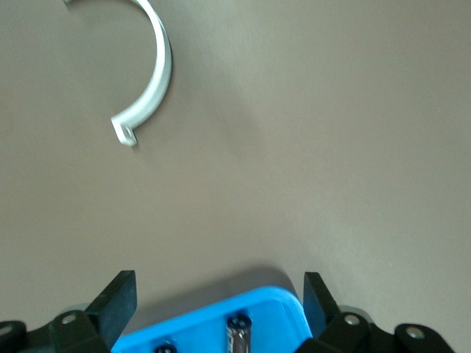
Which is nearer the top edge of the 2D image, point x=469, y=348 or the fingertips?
The fingertips are nearer the top of the 2D image than point x=469, y=348.

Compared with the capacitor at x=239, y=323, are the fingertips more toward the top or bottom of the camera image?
The fingertips are closer to the top edge than the capacitor at x=239, y=323.

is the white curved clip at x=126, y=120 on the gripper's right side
no

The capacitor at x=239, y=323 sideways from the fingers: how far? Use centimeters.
The lateral move that lines the hand up with the capacitor at x=239, y=323 is 1.2 cm to the right.

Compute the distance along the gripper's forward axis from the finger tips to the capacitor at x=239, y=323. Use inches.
Along where the gripper points, the separation between its tips and the capacitor at x=239, y=323 is 5.8 in.

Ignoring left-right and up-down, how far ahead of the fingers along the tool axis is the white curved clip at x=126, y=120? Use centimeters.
For the fingertips to be even with the white curved clip at x=126, y=120, the arm must advance 14.9 cm.

